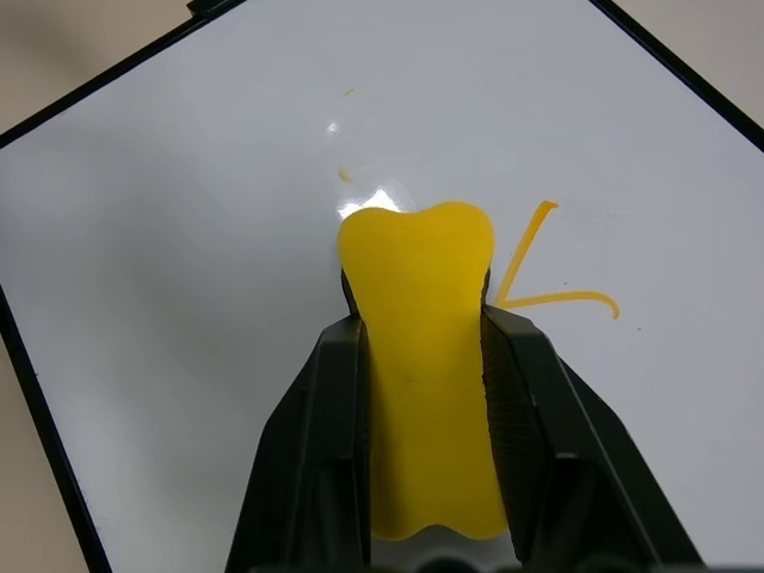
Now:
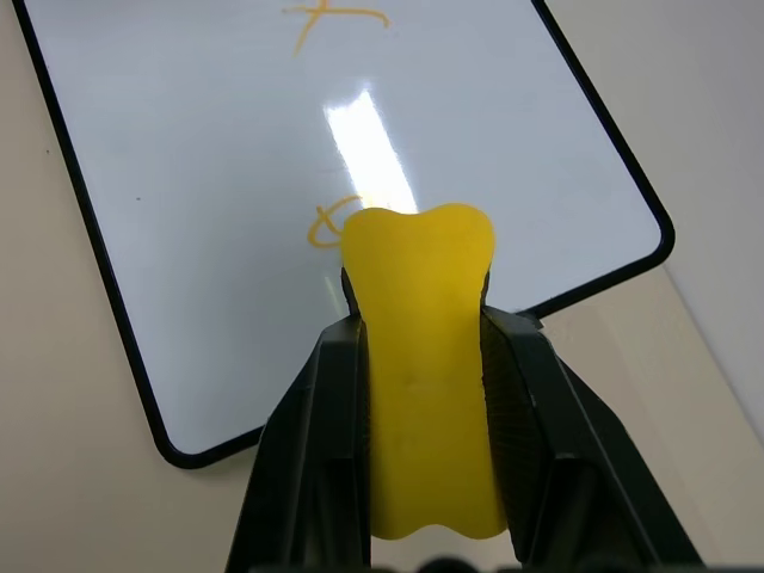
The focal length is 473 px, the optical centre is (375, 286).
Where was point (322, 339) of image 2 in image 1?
on the gripper
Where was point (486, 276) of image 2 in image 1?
on the gripper
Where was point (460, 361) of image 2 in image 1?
moved
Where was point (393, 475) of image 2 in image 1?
moved
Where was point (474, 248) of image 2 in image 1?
moved
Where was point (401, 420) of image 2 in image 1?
moved
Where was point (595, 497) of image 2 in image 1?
on the gripper
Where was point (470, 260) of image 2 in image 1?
moved
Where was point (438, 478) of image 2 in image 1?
moved
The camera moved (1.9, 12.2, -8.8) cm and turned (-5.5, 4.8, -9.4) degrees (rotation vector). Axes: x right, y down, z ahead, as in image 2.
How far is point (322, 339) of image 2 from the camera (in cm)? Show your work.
Match in image 1: it moves with the camera, so can't triangulate
Estimated depth ~ 8.2 cm
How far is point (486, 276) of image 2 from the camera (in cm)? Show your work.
Match in image 1: it moves with the camera, so can't triangulate
Estimated depth ~ 10.0 cm
